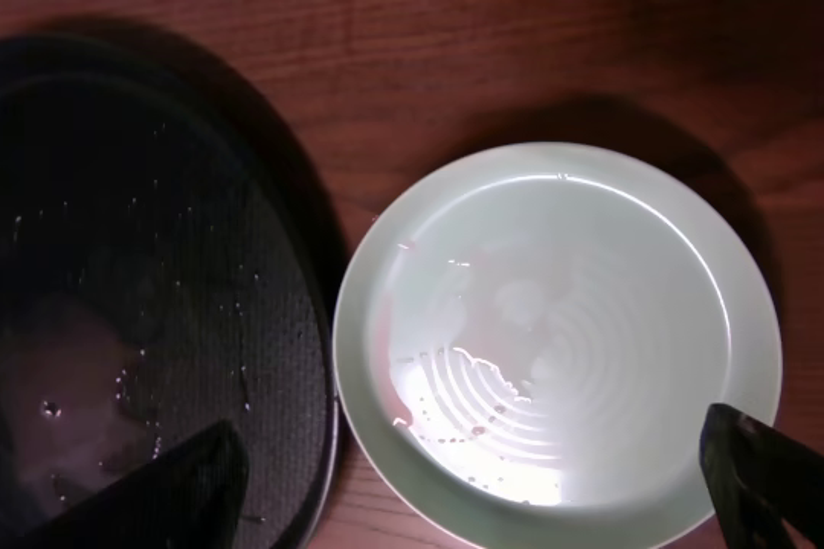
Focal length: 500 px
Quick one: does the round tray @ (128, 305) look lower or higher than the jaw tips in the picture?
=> higher
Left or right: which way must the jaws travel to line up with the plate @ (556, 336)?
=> right
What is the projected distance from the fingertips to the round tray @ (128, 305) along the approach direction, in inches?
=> 7.3in
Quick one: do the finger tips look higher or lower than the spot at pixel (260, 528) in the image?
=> higher
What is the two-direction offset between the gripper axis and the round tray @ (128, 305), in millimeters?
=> left: 198mm and down: 69mm
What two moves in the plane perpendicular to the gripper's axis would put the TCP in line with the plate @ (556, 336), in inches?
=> right: 1.7in and down: 2.0in
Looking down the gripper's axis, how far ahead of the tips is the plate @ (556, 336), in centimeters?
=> 12.3cm
